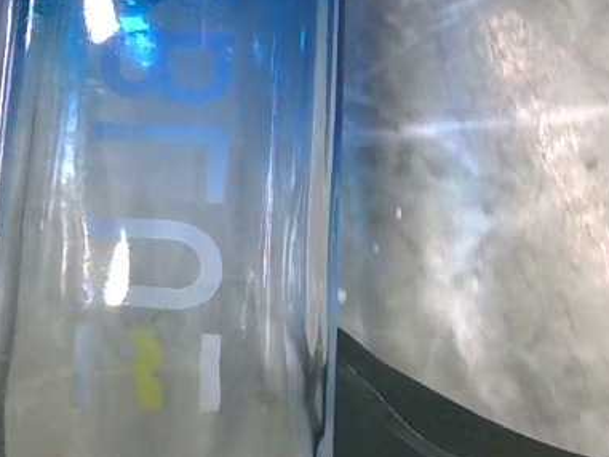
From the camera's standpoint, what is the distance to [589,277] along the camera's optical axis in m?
0.177

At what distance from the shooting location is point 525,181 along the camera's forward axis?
0.184m

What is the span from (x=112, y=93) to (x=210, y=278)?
33 mm

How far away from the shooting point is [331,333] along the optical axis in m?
0.105

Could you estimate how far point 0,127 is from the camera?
0.333 ft

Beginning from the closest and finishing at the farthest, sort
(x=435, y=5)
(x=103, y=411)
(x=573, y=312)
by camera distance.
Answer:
(x=103, y=411), (x=573, y=312), (x=435, y=5)

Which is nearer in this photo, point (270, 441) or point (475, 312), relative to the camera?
point (270, 441)

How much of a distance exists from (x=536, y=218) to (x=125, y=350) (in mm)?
118

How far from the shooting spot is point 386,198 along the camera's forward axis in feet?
0.632

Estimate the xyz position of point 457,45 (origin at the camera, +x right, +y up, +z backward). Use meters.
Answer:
(0.039, 0.048, -0.194)

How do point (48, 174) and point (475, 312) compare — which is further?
point (475, 312)

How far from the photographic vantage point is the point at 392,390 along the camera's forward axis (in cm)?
9.9

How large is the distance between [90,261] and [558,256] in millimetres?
120

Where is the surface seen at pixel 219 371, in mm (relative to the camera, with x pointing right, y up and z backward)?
(-13, -21, -101)

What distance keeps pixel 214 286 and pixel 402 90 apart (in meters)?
0.111

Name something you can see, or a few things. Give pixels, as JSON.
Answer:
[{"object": "blue square-sided glass wine bottle", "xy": [152, 173]}]

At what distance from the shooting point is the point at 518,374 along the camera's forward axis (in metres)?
0.177

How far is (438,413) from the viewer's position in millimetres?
92
